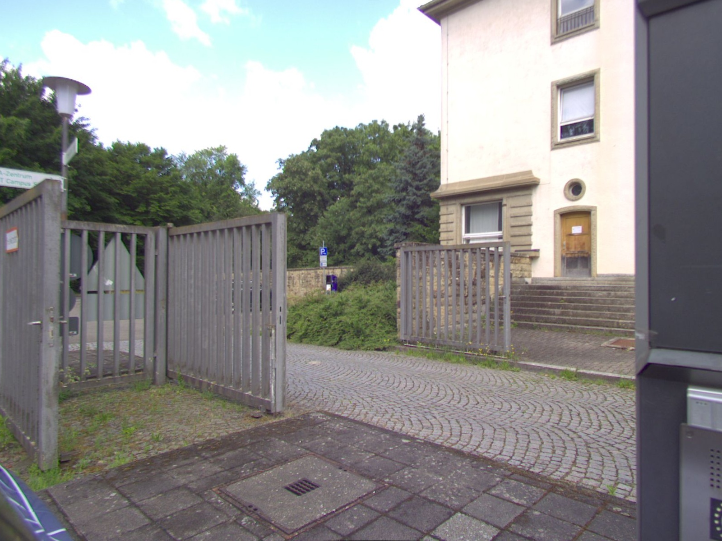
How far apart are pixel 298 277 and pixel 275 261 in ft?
82.5

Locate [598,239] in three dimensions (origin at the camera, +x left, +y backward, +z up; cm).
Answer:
(-740, -1381, 95)

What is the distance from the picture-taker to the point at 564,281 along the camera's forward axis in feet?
46.5

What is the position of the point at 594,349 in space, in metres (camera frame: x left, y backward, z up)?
(-4.78, -9.05, -1.56)

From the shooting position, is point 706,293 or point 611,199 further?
point 611,199

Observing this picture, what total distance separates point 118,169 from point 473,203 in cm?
4613

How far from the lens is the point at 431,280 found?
11.0 m

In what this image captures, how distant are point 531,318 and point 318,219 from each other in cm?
3946

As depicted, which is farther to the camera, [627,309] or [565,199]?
[565,199]

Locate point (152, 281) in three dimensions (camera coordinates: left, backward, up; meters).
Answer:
(2.92, -6.42, -0.15)

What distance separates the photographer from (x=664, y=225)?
12.8 metres

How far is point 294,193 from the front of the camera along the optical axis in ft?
182

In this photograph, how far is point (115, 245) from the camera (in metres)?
6.12

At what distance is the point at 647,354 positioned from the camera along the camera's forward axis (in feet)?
27.5

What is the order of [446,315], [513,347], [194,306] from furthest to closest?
[446,315] → [513,347] → [194,306]

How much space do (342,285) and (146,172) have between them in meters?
39.2

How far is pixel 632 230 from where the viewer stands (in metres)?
13.2

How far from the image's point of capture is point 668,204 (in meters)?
13.2

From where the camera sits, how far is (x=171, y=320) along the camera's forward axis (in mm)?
6630

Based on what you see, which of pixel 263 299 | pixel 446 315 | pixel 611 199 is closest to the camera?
pixel 263 299

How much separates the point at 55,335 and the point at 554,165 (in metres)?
16.0

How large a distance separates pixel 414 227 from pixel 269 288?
2017 centimetres
